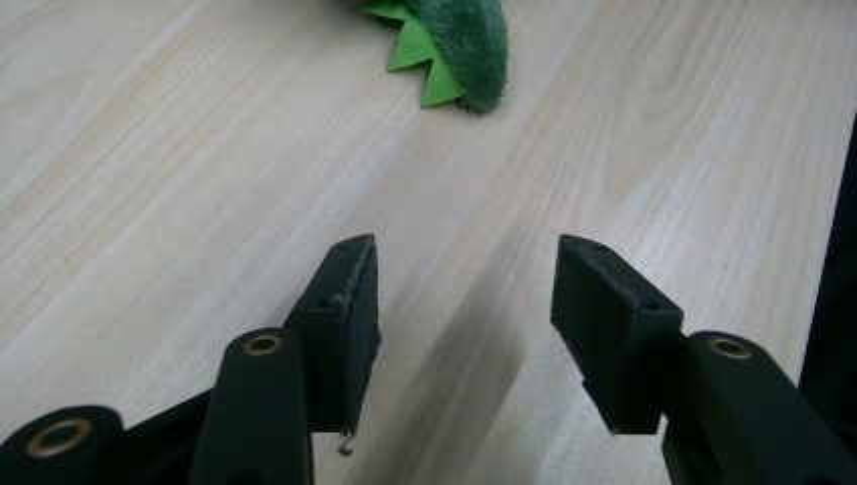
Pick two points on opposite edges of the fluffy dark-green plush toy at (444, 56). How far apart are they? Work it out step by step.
Actual size: about 3.9 cm
Endpoints: (393, 56), (506, 56)
Size in pixels = 506 - 393 = 113 px
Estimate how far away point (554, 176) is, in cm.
14.4
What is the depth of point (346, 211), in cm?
13.3
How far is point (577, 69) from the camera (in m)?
0.161
